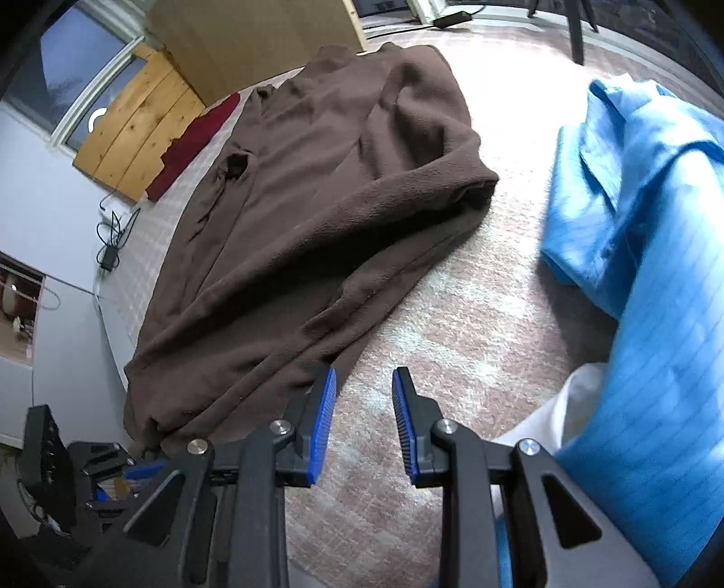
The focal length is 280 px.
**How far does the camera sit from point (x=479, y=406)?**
128 mm

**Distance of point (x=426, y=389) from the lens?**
142 mm

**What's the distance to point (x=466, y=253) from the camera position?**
156 mm

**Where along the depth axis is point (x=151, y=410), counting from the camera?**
183 mm

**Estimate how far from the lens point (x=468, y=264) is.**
153 mm

